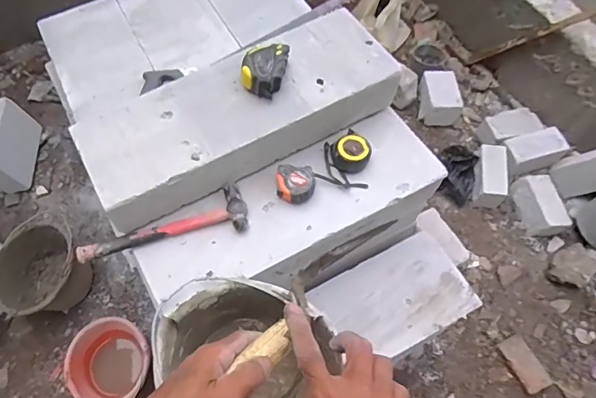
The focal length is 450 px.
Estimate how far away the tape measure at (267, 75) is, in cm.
79.4
